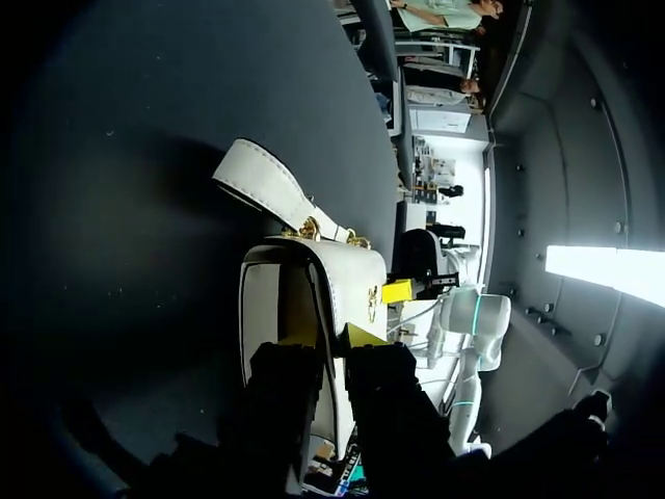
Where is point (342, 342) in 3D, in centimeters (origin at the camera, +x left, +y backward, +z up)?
(-0.5, -10.1, -4.7)

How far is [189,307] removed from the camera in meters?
0.084

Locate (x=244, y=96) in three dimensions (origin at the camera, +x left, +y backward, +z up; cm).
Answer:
(5.0, -9.6, 8.6)

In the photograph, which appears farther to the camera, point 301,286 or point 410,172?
point 410,172

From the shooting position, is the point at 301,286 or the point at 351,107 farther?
the point at 351,107

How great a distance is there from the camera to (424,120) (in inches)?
150.51

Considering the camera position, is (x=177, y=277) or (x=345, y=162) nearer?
(x=177, y=277)

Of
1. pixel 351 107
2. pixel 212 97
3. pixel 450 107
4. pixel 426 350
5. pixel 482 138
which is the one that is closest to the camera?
pixel 212 97

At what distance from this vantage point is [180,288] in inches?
3.13

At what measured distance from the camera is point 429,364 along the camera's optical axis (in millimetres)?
1822

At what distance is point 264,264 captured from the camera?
117 mm

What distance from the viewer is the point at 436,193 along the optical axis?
485.2 centimetres

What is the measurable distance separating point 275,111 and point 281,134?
0.017 m

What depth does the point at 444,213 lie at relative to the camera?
16.563ft

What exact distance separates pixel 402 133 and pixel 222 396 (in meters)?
1.550

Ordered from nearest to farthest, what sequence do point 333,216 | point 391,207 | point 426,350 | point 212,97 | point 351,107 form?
1. point 212,97
2. point 333,216
3. point 351,107
4. point 391,207
5. point 426,350

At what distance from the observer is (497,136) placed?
406.7cm

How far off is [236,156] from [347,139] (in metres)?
0.211

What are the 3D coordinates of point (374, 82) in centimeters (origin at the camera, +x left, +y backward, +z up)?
(-34.7, -140.9, 134.9)

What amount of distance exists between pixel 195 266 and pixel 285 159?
0.096 m

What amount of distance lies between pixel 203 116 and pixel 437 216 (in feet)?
18.981

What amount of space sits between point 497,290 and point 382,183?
5906 millimetres

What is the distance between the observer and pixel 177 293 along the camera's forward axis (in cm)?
7.8
